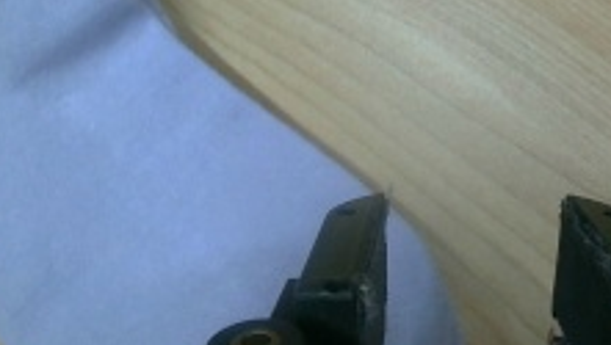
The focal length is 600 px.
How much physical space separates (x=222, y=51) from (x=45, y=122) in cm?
4.9

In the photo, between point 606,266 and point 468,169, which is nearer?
point 606,266

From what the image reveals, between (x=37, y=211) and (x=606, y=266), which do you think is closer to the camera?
(x=606, y=266)

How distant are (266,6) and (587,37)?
9.0 cm

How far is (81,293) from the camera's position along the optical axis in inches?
5.89

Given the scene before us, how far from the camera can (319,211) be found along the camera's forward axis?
14.6 centimetres

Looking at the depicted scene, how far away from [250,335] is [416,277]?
7.2 centimetres

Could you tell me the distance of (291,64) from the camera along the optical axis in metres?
0.17

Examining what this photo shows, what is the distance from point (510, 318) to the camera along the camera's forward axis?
13.8 centimetres

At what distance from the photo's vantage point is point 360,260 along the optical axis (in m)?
0.08

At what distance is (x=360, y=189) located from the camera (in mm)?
151

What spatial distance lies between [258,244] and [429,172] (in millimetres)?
47

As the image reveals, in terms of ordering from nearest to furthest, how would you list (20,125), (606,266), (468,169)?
(606,266)
(468,169)
(20,125)

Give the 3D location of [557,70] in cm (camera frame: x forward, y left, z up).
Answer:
(15.5, -6.7, 2.8)

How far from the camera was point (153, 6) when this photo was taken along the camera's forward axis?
175mm

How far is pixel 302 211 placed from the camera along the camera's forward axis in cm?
14.6

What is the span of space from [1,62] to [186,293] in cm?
8.1

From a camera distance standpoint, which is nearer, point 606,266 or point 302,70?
point 606,266

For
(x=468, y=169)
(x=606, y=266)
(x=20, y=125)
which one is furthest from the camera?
(x=20, y=125)

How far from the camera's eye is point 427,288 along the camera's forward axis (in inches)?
5.38

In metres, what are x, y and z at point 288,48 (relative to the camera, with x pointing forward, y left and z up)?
(0.173, 0.004, 0.034)

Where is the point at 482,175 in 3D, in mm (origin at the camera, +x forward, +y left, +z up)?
(150, -46, -1)

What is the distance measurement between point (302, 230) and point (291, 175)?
1.5cm
